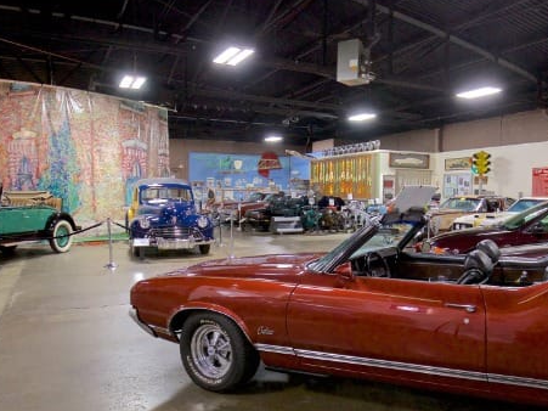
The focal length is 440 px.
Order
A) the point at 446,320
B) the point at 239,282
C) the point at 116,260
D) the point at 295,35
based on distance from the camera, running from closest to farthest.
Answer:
1. the point at 446,320
2. the point at 239,282
3. the point at 116,260
4. the point at 295,35

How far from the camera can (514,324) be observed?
2141 millimetres

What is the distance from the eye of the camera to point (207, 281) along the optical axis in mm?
3160

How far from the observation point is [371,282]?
2.63 metres

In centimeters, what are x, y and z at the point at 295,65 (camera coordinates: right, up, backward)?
(60, 358, -1139)

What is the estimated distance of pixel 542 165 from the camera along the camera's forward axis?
15987 millimetres

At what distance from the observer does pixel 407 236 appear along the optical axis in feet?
10.6

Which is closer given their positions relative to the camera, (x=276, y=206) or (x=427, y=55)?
(x=427, y=55)

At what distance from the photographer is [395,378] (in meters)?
2.49

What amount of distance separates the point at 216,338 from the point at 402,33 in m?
10.4

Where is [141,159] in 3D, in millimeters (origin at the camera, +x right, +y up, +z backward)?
(-4084, 1413, -14301)

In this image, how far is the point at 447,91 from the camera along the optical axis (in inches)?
489

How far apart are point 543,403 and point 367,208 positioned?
14582 millimetres

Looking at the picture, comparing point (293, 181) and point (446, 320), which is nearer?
point (446, 320)

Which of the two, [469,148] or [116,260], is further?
[469,148]

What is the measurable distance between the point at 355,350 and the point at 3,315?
4623mm

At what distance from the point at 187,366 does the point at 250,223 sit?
14362 millimetres

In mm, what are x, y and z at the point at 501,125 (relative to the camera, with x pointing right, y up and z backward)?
(9971, 3485, -18571)

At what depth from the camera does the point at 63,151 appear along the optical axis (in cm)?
1245

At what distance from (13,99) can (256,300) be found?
1146 centimetres

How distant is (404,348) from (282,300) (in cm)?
81

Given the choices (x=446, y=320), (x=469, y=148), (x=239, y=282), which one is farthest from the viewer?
(x=469, y=148)

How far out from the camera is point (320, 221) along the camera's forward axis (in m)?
15.8
